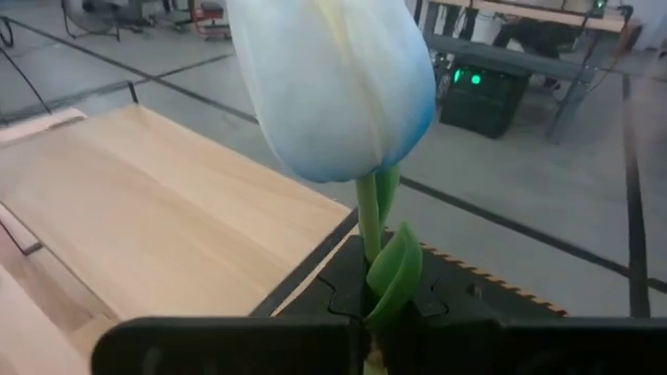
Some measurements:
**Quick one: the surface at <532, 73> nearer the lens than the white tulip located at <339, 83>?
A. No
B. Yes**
A

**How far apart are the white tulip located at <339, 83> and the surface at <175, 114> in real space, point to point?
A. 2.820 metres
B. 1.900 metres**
A

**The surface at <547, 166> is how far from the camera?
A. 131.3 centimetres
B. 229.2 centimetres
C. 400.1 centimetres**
B

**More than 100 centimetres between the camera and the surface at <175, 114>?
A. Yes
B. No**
A

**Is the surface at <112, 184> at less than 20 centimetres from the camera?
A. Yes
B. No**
B

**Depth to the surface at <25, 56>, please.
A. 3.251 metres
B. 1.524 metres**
A

